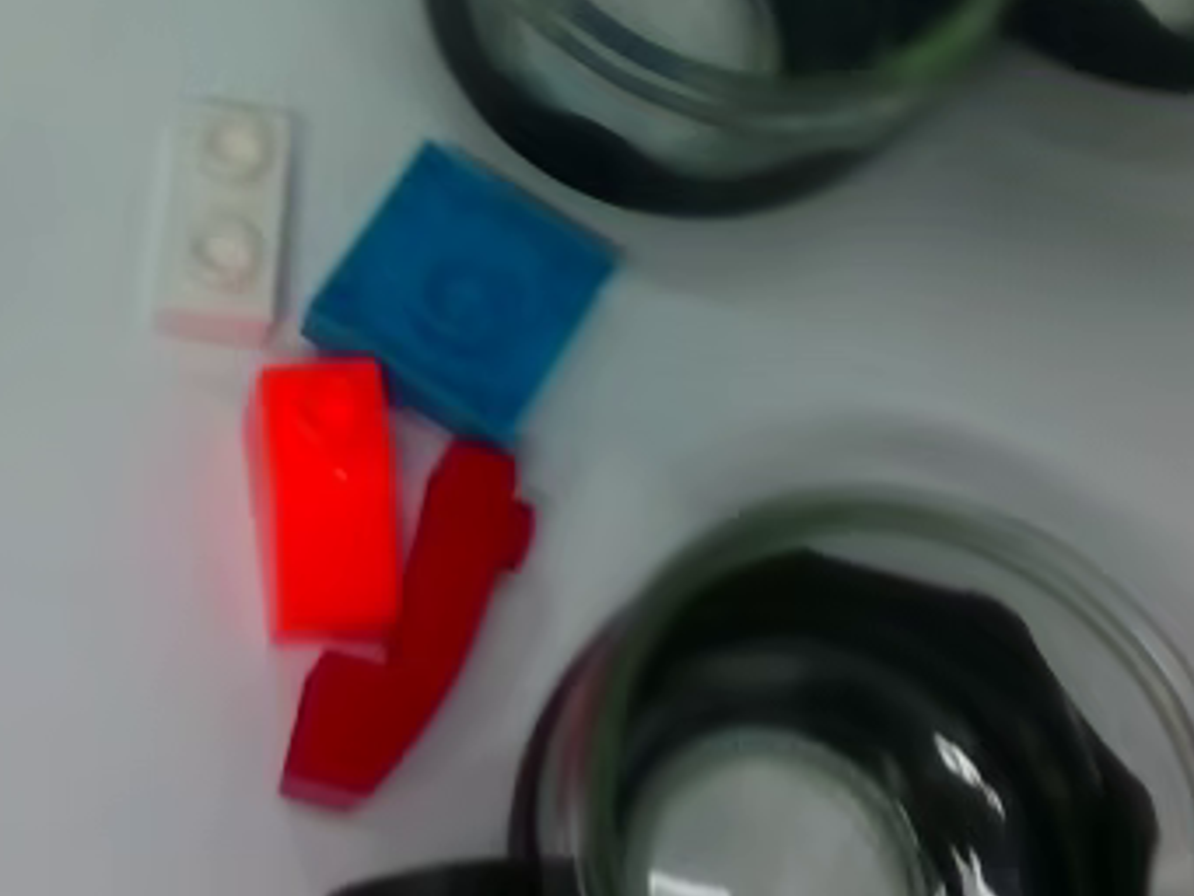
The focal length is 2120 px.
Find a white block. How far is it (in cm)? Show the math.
Pixel: (225, 215)
Edge pixels: (167, 215), (282, 225)
Span in the image = √((282 - 167)² + (225 - 215)²) = 115 px
Physical span ≈ 1.6 cm
Distance from the camera = focal length × physical span / span in the image = 2120 × 1.6 / 115 = 29.5 cm
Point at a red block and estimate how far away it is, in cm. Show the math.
Pixel: (327, 495)
Edge pixels: (309, 358), (344, 643)
Span in the image = √((344 - 309)² + (643 - 358)²) = 287 px
Physical span ≈ 3.6 cm
Distance from the camera = focal length × physical span / span in the image = 2120 × 3.6 / 287 = 26.6 cm
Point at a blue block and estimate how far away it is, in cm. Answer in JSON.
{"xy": [463, 292], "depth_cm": 28.2}
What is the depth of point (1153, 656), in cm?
28.4
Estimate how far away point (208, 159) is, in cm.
29.2
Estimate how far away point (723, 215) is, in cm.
30.0
